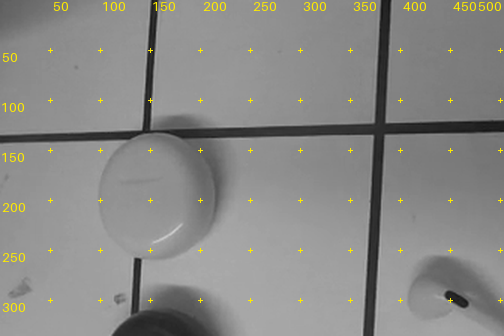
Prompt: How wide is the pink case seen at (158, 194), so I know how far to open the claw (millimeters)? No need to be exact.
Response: Roughly 49 millimeters.

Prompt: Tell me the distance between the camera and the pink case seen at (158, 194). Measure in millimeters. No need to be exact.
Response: Roughly 223 millimeters.

